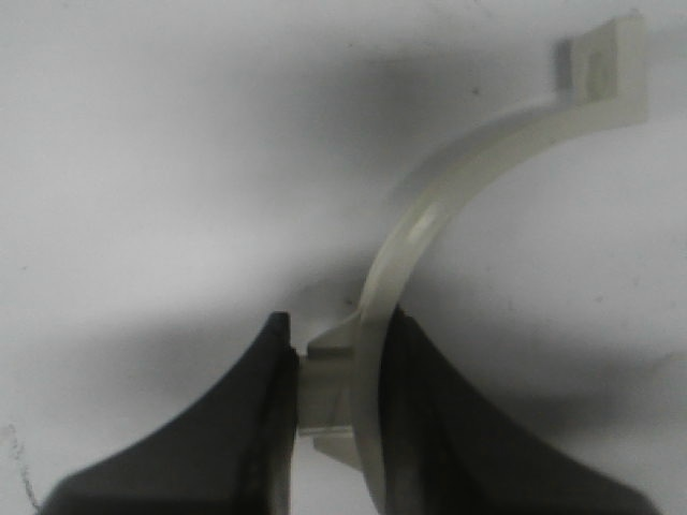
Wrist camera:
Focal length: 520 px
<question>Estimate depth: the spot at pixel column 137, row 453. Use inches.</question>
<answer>Roughly 2.7 inches</answer>
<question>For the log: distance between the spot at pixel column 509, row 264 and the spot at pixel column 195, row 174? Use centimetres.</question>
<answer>Roughly 8.4 centimetres</answer>
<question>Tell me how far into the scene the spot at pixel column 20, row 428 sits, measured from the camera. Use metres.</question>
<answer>Roughly 0.143 metres</answer>
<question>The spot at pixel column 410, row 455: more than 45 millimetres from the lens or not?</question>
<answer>Yes</answer>
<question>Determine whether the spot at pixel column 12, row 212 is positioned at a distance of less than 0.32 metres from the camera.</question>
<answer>Yes</answer>
